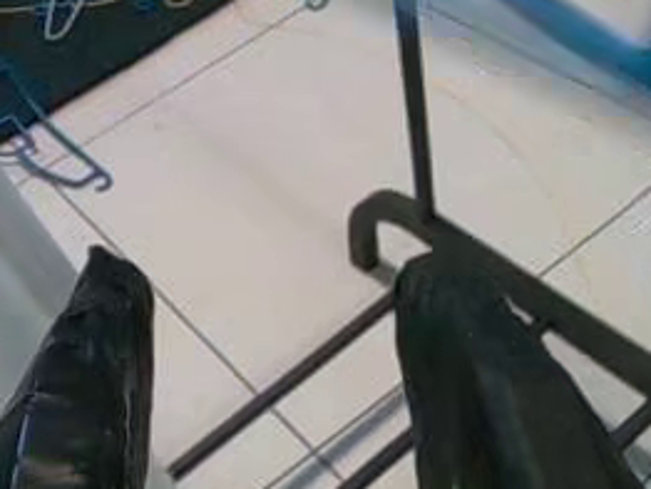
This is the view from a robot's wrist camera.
Input: What is the Euclidean distance between the spot at pixel x=262, y=428 and the spot at pixel x=229, y=140 (centimetres)?
Output: Roughly 36 cm.
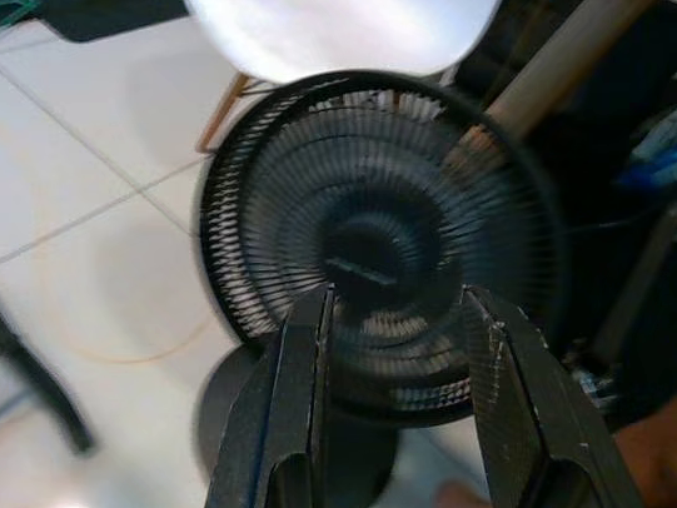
Input: What is the Euclidean distance between the spot at pixel x=313, y=284 and the spot at pixel x=378, y=254 (centimetres)?
Output: Roughly 7 cm.
